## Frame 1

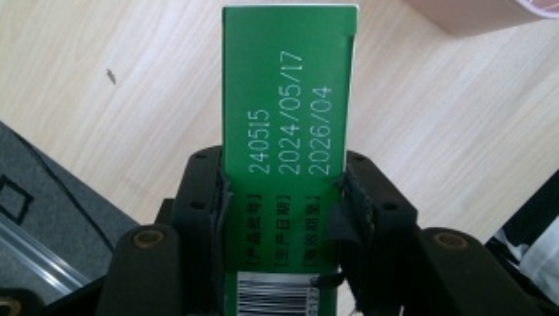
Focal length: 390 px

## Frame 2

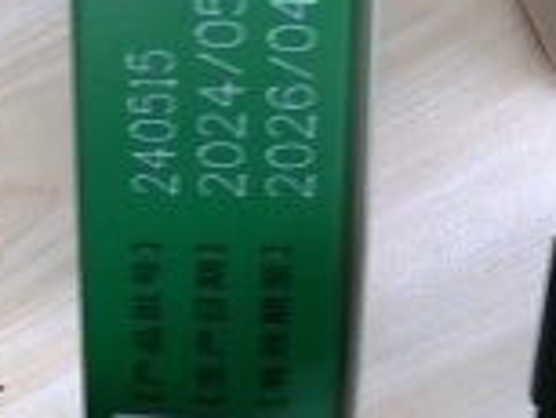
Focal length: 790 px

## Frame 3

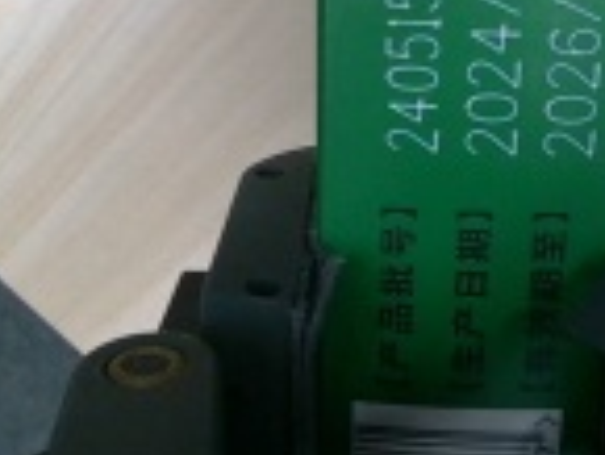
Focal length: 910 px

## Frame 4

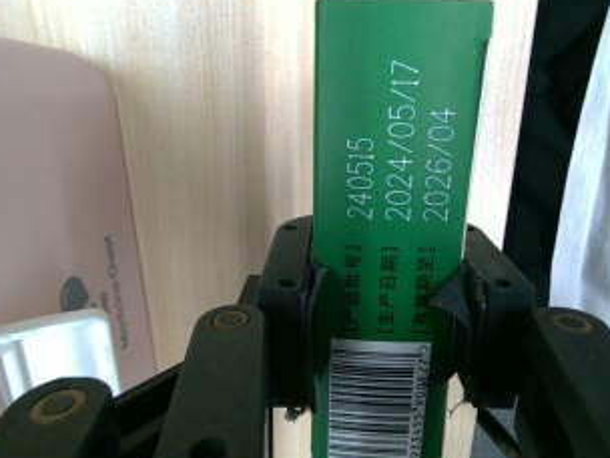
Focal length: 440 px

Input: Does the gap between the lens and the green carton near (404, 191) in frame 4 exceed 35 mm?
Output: Yes.
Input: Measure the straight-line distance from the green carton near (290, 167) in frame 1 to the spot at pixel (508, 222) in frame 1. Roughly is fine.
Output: Around 383 mm.
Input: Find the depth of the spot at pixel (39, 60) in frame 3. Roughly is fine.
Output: Around 258 mm.
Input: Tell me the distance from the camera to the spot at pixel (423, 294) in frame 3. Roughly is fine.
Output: Around 84 mm.
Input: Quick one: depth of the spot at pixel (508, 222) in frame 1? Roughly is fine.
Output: Around 398 mm.
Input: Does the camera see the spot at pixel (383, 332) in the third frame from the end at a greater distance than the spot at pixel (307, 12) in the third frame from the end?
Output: Yes.
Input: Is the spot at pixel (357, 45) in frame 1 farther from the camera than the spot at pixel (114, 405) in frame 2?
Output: Yes.
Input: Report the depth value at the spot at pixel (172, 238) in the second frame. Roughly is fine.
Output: Around 80 mm.
